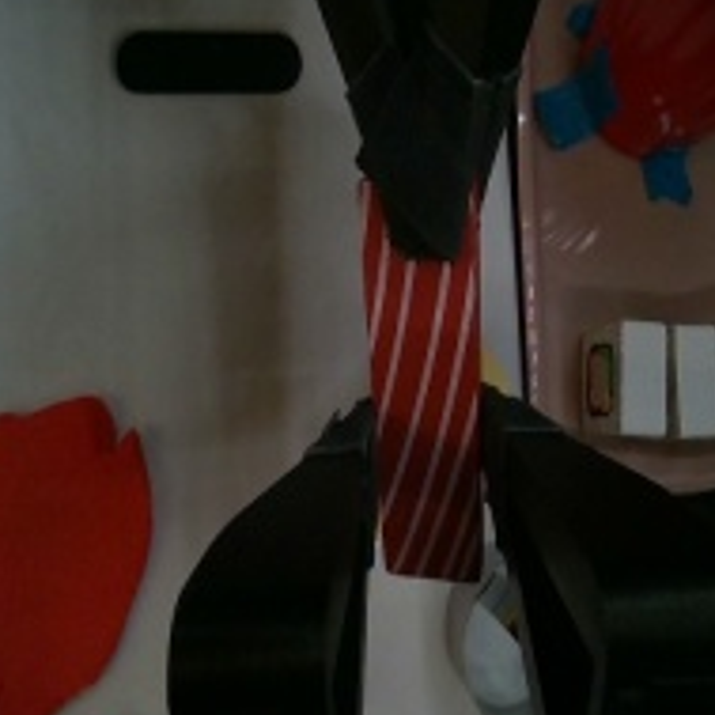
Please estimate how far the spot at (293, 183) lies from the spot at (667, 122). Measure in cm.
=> About 16.5cm
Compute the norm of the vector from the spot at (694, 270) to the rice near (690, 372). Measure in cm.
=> About 6.6cm
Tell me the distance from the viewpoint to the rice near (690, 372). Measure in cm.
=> About 23.6cm
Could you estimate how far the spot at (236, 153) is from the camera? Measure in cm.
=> About 26.9cm
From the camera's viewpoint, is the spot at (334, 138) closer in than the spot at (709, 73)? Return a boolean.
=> False
